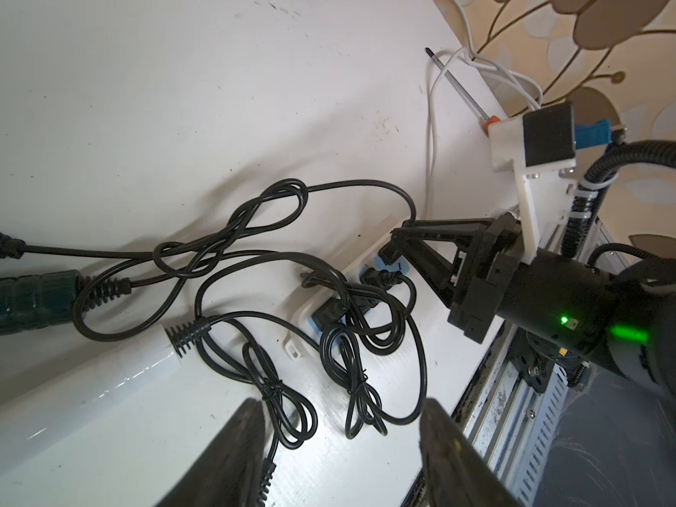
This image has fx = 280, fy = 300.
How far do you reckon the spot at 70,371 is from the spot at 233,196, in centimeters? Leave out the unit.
16.7
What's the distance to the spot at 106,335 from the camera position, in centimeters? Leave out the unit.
20.0
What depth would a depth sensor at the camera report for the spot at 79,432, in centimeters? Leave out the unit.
19.2
